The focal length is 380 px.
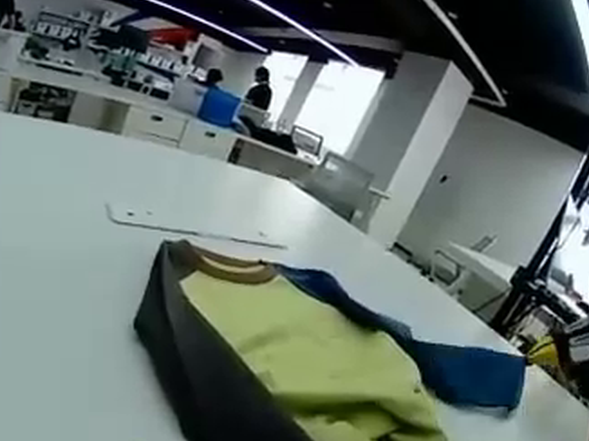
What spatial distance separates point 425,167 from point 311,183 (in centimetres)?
205.2

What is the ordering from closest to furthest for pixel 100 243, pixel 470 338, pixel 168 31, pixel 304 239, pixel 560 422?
pixel 100 243, pixel 560 422, pixel 470 338, pixel 304 239, pixel 168 31

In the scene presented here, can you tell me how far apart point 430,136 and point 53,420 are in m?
4.660

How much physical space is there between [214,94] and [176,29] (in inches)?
176.89

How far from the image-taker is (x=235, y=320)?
0.335m

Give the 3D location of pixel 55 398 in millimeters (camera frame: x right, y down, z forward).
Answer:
(-144, 97, 174)

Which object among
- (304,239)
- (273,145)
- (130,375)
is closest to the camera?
(130,375)

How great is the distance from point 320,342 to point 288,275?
14.1cm

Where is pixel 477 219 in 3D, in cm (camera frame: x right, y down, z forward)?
(238.2, -8.4, 458.7)

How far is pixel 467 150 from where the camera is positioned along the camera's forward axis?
482.9 cm

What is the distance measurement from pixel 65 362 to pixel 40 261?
134 mm

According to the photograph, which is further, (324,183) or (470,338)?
(324,183)

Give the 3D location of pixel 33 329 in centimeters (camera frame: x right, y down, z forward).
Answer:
(-18.7, 6.8, 21.6)

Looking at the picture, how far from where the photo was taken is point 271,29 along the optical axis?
19.689ft

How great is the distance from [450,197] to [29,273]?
5.169 m

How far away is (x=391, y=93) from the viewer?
4.470 metres

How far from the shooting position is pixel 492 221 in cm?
445.4

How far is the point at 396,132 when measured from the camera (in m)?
4.313

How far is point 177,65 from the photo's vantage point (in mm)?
5644

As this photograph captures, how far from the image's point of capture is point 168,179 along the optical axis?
72.2 centimetres

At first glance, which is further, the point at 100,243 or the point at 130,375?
the point at 100,243

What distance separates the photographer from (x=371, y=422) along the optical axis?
22.5cm

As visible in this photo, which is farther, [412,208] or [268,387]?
[412,208]
